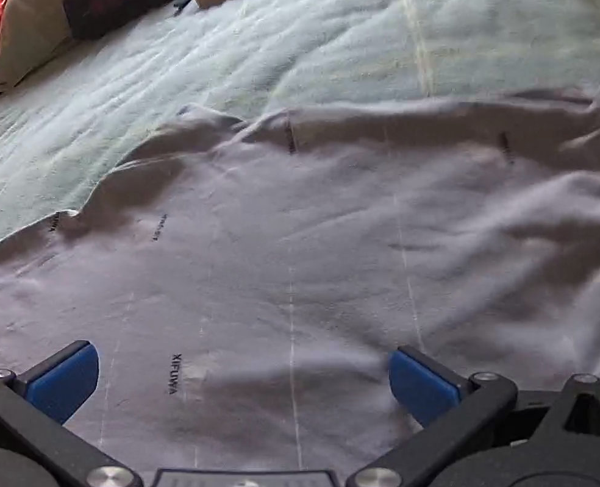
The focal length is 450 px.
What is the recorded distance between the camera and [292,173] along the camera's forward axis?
22.7 centimetres

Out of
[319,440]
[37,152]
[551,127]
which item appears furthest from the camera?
[37,152]

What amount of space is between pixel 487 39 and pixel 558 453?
0.265 metres

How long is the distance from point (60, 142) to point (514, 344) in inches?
15.92

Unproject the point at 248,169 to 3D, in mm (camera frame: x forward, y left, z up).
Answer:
(241, 27, 40)

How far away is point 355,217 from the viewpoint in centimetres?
19.9

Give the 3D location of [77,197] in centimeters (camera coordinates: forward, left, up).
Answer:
(30.9, 16.6, 3.5)

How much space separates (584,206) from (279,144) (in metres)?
0.158

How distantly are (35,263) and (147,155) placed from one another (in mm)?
111

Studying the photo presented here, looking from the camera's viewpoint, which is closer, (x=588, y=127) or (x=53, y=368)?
(x=53, y=368)

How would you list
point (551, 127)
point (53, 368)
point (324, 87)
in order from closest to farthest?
point (53, 368)
point (551, 127)
point (324, 87)

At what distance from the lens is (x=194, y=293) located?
0.206 meters

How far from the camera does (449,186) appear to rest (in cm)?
19.2

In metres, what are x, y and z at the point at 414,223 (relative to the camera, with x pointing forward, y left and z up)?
(0.187, -0.049, 0.008)

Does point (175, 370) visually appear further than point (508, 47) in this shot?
No

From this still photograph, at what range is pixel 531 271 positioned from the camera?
0.157 m

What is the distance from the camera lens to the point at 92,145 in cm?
34.5

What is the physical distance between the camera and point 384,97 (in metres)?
0.246

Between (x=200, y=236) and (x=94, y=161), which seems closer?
(x=200, y=236)

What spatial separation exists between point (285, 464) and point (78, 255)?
0.188 metres

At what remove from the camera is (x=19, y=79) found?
0.652 meters

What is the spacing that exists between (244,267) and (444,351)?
9.7cm

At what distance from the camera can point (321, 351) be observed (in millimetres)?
170
